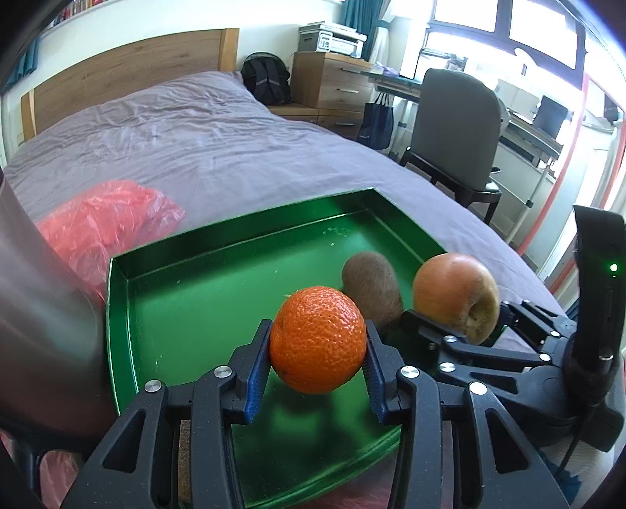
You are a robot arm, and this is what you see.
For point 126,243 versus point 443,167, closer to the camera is point 126,243.
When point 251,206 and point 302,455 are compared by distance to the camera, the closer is point 302,455.
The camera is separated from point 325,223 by 0.270 m.
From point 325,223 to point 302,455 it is 0.228 m.
